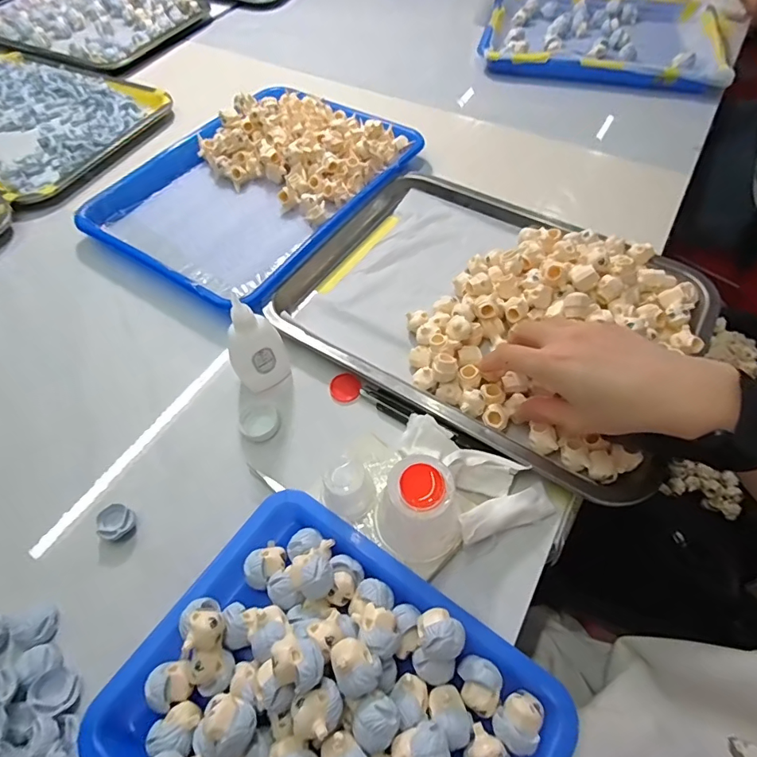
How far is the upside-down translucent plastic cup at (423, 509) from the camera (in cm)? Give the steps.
Edge pixels: (418, 455), (418, 564)
Real span ≈ 6.8 cm
Apparent span = 564 - 455 = 109 px
Focal length ≈ 460 px
Depth = focal length * real span / apparent span = 460 * 6.8 / 109 = 28.7 cm
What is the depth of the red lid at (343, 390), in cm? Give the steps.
Edge pixels: (329, 388), (361, 388)
Real span ≈ 2.7 cm
Apparent span = 361 - 329 = 32 px
Depth = focal length * real span / apparent span = 460 * 2.7 / 32 = 38.8 cm
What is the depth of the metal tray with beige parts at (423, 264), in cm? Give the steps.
Edge pixels: (278, 289), (662, 479)
Real span ≈ 38.1 cm
Apparent span = sqrt((662 - 278)^2 + (479 - 289)^2) = 428 px
Depth = focal length * real span / apparent span = 460 * 38.1 / 428 = 40.9 cm
